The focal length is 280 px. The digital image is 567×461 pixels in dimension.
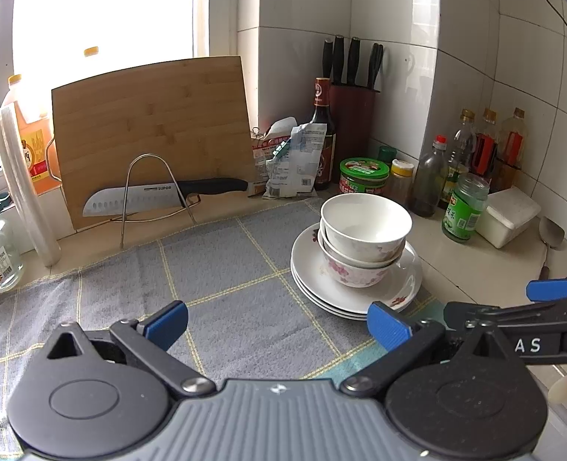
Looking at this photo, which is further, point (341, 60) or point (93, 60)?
point (341, 60)

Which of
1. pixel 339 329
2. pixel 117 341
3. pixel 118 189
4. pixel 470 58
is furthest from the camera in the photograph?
pixel 470 58

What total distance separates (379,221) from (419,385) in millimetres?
314

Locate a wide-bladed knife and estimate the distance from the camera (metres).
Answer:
(159, 198), 0.431 metres

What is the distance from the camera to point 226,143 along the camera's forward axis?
47.6cm

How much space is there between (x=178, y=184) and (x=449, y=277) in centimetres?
47.7

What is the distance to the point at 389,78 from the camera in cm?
51.5

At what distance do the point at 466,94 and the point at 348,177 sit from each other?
39.3cm

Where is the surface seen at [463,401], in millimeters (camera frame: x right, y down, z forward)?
(40, 37, 42)

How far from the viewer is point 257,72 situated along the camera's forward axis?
50.8 cm

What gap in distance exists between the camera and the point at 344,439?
0.125 ft

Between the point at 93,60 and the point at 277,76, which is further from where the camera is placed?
the point at 277,76

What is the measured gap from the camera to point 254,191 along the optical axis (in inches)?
22.50

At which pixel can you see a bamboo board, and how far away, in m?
[151, 137], 0.406 m

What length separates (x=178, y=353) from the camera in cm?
27.8

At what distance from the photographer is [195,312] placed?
0.330m

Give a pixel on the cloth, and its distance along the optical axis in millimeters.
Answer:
(226,278), 382 millimeters

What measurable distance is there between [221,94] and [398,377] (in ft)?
1.641

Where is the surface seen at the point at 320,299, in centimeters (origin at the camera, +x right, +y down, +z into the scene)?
(4.4, 8.0, 31.3)

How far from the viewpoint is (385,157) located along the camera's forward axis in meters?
0.555
